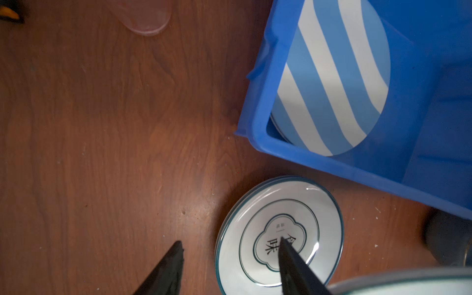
If the frame stays fixed, which way must the picture move to put the frosted tumbler seen at 145,15 in the centre, right or left? -> right
With the camera held level facing south, which way from centre lies the frosted tumbler seen at 145,15, east or west? -> east
Were the blue-white striped plate seen at 333,87 exchanged with an item placed at the very middle of the picture, in which direction, right or left, would the item be carried? -> right
